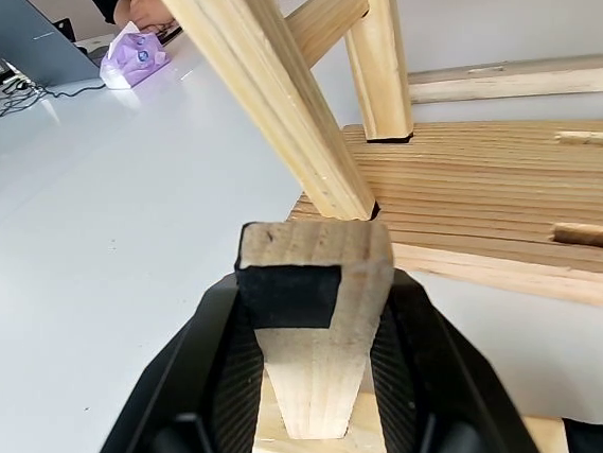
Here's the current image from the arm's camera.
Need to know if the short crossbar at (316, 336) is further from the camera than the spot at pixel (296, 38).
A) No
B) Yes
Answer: A
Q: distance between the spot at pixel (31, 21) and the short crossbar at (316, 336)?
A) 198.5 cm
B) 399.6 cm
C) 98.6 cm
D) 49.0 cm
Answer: C
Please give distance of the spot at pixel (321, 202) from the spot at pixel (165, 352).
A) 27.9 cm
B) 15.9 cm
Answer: B
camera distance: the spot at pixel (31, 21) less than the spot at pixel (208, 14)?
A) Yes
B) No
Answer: B
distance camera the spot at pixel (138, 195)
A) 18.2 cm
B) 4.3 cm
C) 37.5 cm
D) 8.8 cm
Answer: C
